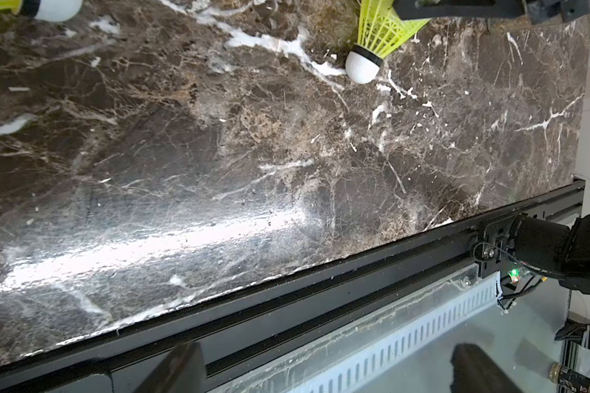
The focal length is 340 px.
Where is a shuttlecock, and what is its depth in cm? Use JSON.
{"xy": [386, 30], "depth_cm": 25.2}
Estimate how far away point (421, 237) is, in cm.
37.5
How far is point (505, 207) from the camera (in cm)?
49.2
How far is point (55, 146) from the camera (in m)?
0.17
